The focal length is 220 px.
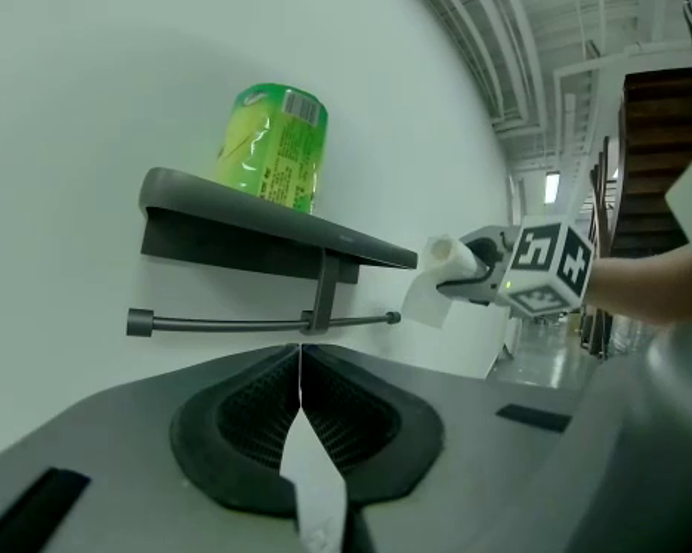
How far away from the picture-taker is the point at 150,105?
11.1 cm

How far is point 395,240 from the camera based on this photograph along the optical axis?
0.408m

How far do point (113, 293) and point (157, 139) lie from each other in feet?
0.465

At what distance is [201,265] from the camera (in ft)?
0.592

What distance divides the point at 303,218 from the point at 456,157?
73.5cm

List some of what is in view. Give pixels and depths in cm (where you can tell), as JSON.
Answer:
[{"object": "new toilet paper roll", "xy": [271, 147], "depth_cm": 12.8}, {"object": "grey wall shelf", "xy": [255, 235]}]

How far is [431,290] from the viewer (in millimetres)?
334

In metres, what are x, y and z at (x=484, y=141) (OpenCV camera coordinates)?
(0.871, -0.761, 1.131)

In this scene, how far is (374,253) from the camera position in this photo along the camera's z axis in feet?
0.685

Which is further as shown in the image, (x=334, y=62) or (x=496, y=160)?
(x=496, y=160)

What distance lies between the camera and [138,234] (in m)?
0.133

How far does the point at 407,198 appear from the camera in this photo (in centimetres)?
42.7

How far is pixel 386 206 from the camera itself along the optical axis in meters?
0.376

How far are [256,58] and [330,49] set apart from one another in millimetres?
153

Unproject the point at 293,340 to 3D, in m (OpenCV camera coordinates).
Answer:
(-0.063, 0.081, 0.272)

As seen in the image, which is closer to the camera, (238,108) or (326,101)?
(238,108)

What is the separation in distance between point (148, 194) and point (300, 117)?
0.388 feet

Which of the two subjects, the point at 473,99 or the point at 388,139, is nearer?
the point at 388,139
